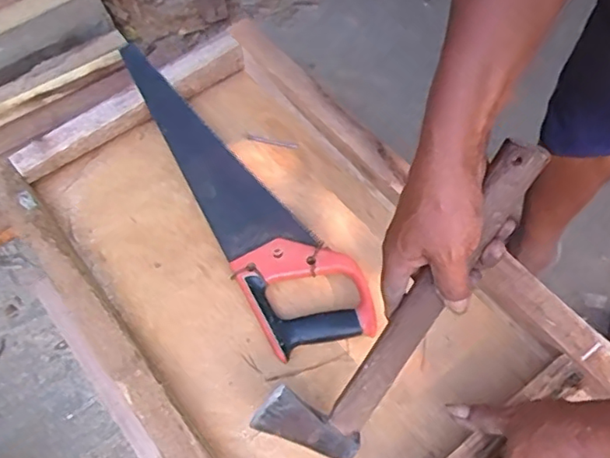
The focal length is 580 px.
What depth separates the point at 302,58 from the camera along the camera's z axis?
1.246m

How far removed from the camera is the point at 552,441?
0.453m

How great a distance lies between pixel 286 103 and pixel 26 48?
2.212 ft

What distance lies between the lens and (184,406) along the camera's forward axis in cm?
62.0

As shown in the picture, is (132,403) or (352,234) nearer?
(132,403)

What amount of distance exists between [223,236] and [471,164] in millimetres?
355

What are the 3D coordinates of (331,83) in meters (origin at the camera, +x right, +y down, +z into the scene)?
(0.056, -0.306, 1.228)

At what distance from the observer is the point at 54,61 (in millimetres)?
1143

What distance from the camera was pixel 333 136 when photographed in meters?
0.726

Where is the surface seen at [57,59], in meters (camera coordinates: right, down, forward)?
(-0.492, -0.336, 1.144)

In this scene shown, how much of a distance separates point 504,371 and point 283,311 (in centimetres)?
24.8

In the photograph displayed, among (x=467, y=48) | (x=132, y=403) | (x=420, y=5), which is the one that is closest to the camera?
(x=467, y=48)

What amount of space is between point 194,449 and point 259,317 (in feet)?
0.496

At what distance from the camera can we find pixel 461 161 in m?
0.400

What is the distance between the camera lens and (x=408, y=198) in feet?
1.380

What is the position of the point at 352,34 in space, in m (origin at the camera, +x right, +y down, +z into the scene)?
(0.102, -0.421, 1.261)

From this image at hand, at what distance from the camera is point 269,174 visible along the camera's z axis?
2.429 ft

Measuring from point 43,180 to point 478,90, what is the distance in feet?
1.915

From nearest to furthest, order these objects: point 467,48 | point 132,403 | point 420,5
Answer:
point 467,48 → point 132,403 → point 420,5

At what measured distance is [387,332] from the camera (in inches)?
19.36

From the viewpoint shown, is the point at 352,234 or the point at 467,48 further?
the point at 352,234

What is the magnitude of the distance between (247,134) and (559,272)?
600 mm

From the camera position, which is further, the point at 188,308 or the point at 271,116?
the point at 271,116
